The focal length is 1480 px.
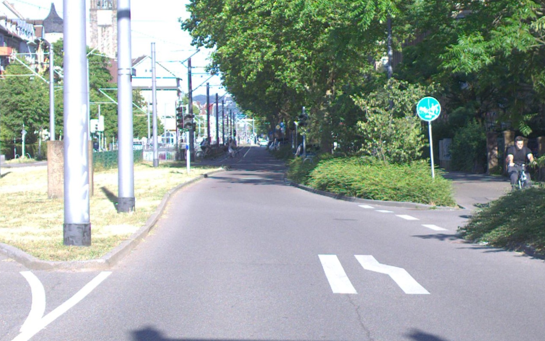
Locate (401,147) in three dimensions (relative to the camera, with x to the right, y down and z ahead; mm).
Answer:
(3533, -628, 40478)

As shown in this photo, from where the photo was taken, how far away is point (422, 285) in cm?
1625

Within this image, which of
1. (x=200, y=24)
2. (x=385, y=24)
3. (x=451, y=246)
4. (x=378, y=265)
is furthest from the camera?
(x=200, y=24)

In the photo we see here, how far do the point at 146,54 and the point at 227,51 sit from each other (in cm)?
4457

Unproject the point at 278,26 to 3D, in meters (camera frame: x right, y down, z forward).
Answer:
(0.28, -6.91, 71.40)

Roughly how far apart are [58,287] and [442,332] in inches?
190

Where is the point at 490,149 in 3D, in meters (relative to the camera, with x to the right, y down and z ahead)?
(9.34, -0.90, 63.21)

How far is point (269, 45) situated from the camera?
73.3 metres

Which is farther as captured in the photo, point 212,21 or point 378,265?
point 212,21

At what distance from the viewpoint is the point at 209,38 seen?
7780cm

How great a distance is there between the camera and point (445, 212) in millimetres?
31351

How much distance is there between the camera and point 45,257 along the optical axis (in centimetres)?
1816

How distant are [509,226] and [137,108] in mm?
9691

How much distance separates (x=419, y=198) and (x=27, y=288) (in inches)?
849

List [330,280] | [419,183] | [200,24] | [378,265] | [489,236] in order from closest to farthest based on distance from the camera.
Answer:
[330,280], [378,265], [489,236], [419,183], [200,24]

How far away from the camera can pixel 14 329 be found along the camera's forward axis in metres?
12.4

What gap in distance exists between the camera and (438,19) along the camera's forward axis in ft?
138

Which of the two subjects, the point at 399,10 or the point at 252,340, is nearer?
the point at 252,340

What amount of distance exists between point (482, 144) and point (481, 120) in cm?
108

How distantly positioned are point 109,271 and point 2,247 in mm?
4255

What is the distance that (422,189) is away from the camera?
36.2 metres

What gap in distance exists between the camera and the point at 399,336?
1233 centimetres

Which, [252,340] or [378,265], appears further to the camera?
[378,265]
